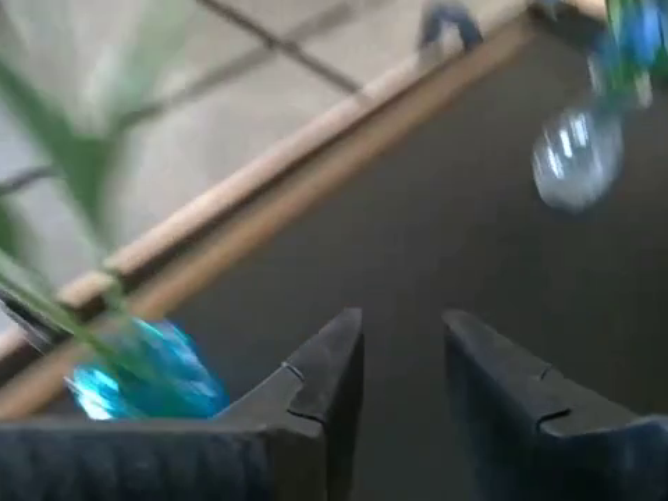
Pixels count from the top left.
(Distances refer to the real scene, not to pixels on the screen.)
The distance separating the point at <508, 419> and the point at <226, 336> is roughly 35 cm.
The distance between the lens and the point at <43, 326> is 39 cm.
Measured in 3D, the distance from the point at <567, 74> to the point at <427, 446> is 53 cm.
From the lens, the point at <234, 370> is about 37 cm away.
